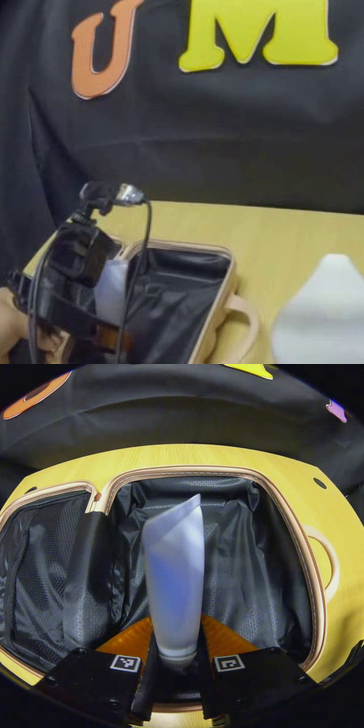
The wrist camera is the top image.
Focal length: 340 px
camera to the surface at [244, 73] distance pls
A) 145.9 cm B) 69.8 cm C) 100.9 cm

B)

How far is the bottle at [336, 345] from me, looking through this camera?
A) 6.3 cm B) 3.3 cm C) 1.8 cm D) 0.9 cm

A)

Guess how far the surface at [112, 60] is from the lens.
A) 85.4 cm B) 40.2 cm

A)

Depth to the surface at [118, 42], please.
A) 252.9 cm B) 82.7 cm C) 144.6 cm

B)

